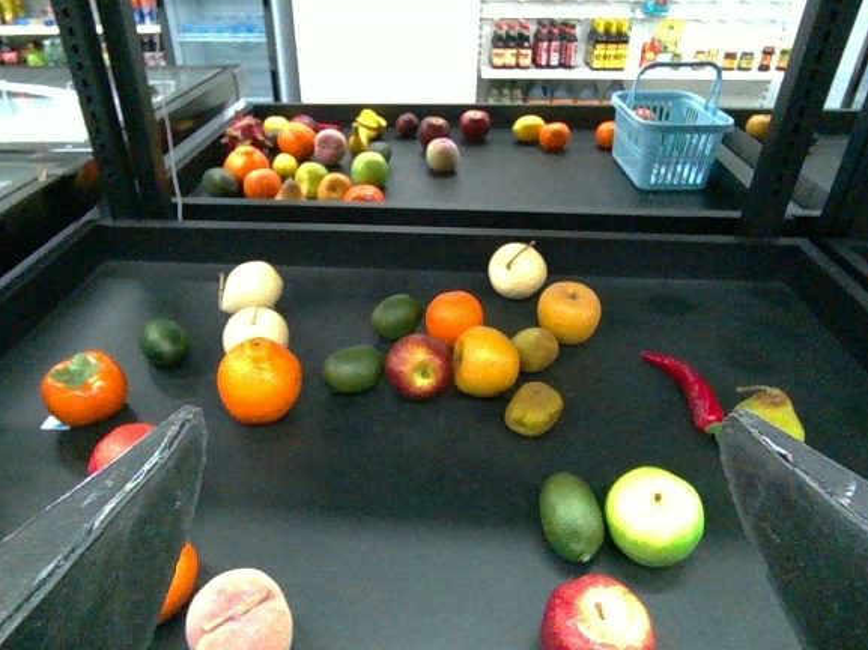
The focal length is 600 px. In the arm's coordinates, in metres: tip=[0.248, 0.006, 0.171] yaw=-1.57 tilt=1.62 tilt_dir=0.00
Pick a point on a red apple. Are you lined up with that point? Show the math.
Red apple: at (594, 613)
Where the gripper would land if lowered vertically: below the picture
Gap right in the picture ≈ 0.117 m
Gap up in the picture ≈ 0.203 m
Picture right, in the arm's axes = (cos(yaw), sin(yaw)) = (cos(-1.57), sin(-1.57)) = (0.001, -1.000)
Picture up, in the arm's axes = (-sin(yaw), cos(yaw)) = (1.000, 0.001)
Move = gap right × picture right + gap up × picture up = 0.117 × (0.001, -1.000) + 0.203 × (1.000, 0.001) = (0.203, -0.117) m
New position = tip + move = (0.248, 0.006) + (0.203, -0.117) = (0.451, -0.111) m
Distance to move = √(0.203² + (-0.117)²) = 0.234 m
Lined up (within 0.02 m)? 0.234 ≥ 0.02, so no
